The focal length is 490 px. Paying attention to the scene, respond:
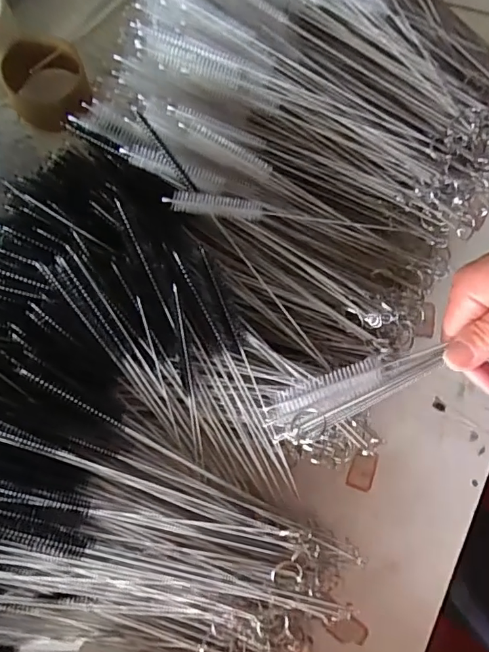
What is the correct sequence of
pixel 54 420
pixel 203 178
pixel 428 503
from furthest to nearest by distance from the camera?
pixel 428 503, pixel 203 178, pixel 54 420

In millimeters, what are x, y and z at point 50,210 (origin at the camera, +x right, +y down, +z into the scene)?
(-145, -86, 367)

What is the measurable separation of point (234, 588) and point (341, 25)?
1.592ft

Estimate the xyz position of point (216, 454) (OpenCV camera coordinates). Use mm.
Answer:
(-23, 104, 401)

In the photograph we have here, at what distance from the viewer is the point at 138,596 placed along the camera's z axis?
374 mm

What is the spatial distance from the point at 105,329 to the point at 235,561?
0.678ft

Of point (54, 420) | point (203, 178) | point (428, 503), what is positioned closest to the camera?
point (54, 420)

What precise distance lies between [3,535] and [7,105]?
17.04 inches

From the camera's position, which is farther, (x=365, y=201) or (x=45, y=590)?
(x=365, y=201)

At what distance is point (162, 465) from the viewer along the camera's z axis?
377 millimetres

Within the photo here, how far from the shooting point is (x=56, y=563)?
0.358 meters

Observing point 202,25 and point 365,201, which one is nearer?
point 202,25

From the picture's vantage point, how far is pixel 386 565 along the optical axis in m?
0.430

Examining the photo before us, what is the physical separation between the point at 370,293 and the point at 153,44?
0.899ft

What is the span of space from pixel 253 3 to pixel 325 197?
0.176m

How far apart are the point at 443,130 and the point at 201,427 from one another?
1.133ft

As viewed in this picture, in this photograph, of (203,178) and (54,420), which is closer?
(54,420)

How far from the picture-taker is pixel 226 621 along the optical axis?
383 millimetres

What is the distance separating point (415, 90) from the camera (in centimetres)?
46.0

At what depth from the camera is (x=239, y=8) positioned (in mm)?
423

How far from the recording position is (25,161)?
1.542 ft

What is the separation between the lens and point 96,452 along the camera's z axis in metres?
0.361

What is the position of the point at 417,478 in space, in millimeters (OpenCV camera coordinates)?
(161, 141, 458)
